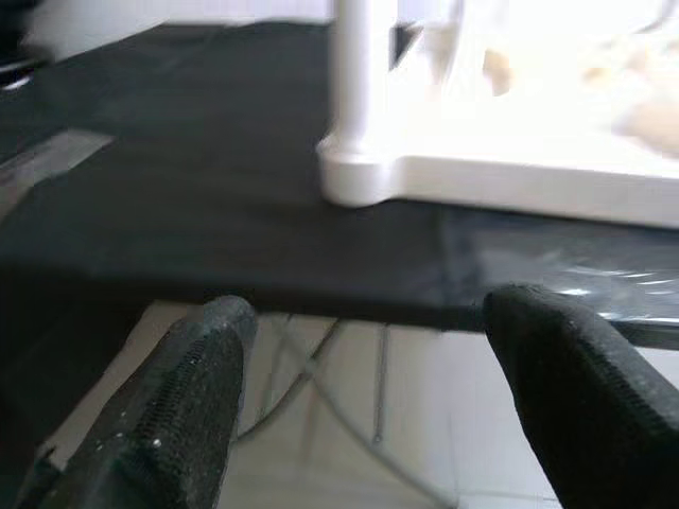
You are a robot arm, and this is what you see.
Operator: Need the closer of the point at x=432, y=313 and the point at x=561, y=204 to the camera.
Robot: The point at x=432, y=313
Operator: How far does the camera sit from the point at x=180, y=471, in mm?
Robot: Approx. 60 millimetres
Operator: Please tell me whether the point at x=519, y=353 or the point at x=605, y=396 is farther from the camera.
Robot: The point at x=519, y=353
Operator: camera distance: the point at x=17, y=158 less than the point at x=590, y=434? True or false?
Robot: False
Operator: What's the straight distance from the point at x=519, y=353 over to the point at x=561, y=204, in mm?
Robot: Approx. 220 millimetres
